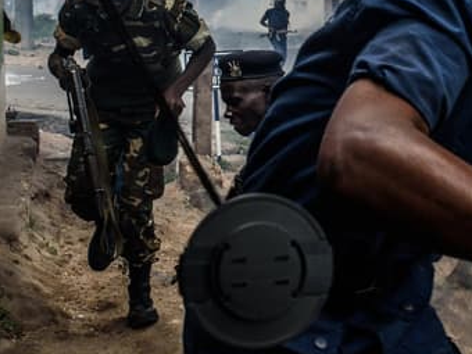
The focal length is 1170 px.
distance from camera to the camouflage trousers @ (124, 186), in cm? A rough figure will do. Around 494 cm
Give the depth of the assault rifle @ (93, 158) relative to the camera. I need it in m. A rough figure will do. Around 4.84 m
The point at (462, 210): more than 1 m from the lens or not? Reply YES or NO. YES
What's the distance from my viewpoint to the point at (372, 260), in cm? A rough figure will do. Around 247 cm
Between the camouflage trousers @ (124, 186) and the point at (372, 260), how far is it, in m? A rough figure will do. Around 2.69 m
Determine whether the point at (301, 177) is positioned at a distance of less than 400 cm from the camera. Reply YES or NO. YES
